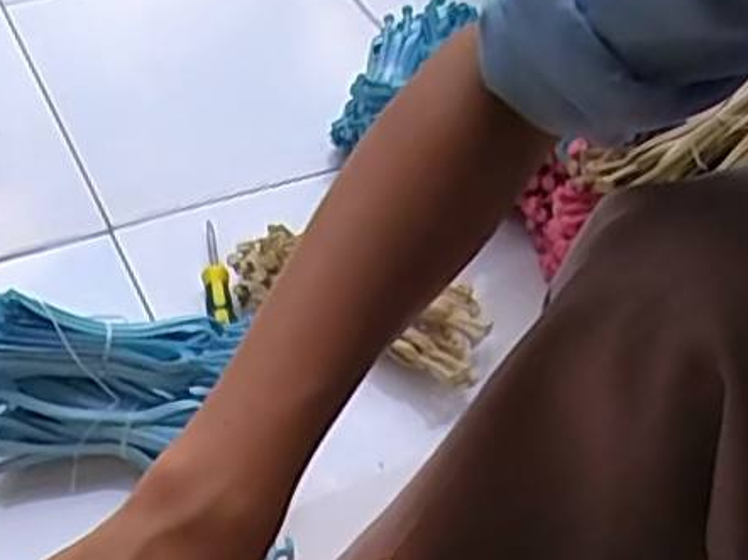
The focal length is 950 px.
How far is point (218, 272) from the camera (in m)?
0.830
